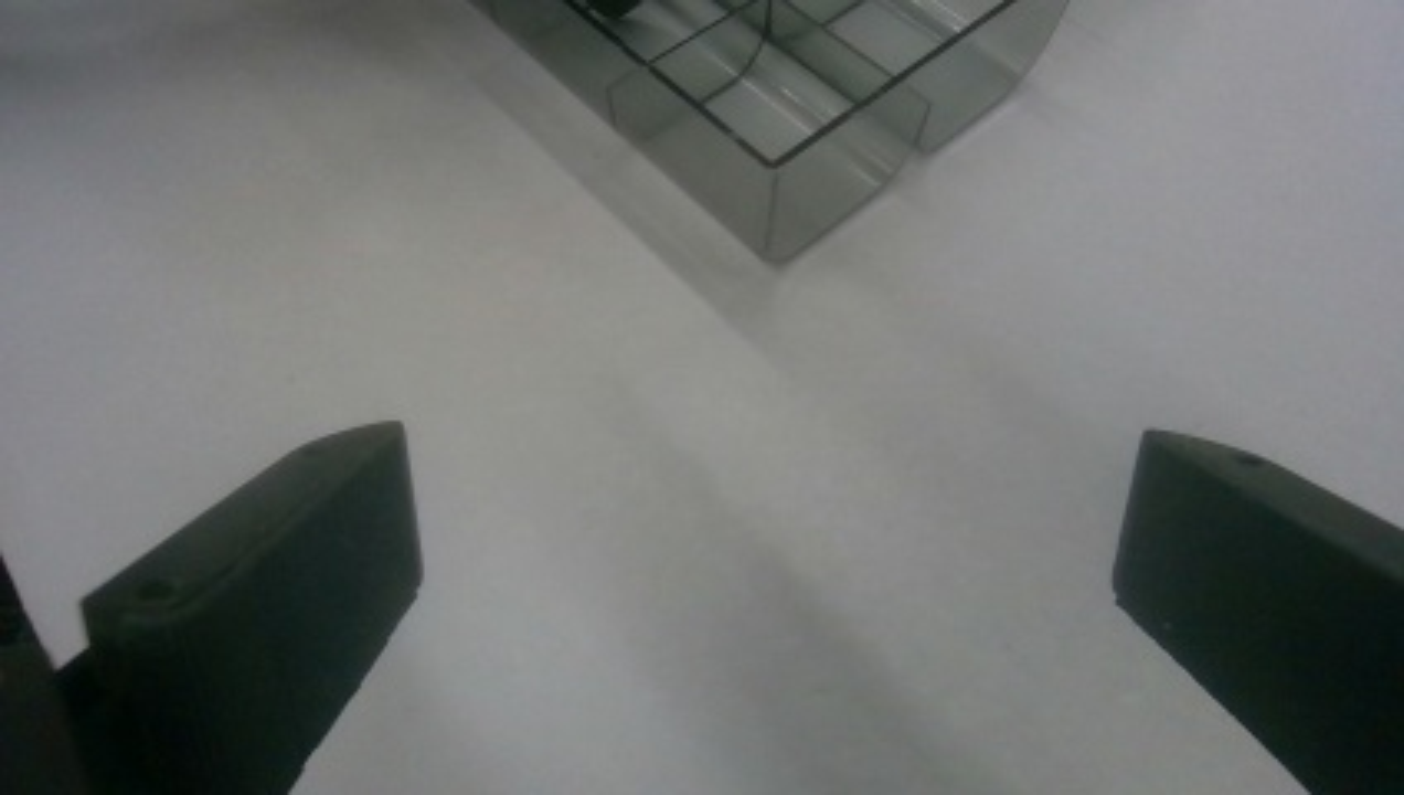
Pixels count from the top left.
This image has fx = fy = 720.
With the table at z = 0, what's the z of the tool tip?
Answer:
Approximately 5.9 cm
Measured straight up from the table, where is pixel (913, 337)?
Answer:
Approximately 0.0 cm
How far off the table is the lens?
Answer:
Approximately 16.3 cm
